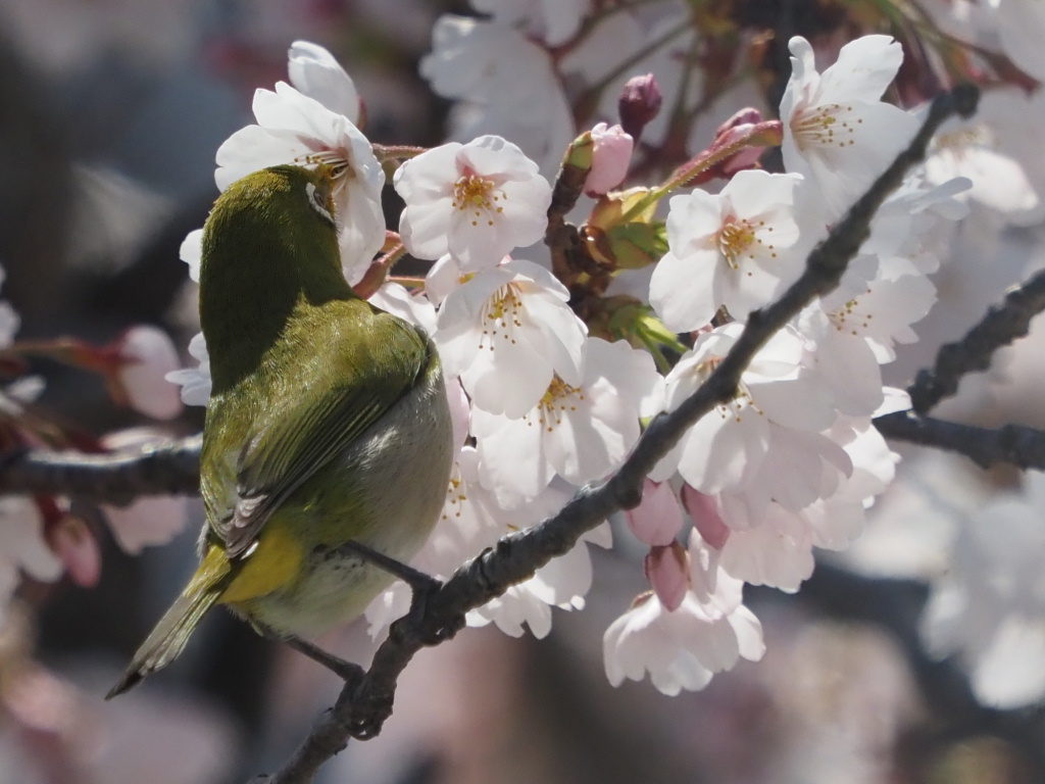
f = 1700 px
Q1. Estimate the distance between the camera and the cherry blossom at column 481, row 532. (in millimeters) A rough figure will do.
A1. About 321 millimetres.

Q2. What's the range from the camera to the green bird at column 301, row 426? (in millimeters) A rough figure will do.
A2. About 335 millimetres.

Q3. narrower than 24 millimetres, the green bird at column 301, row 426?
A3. No.

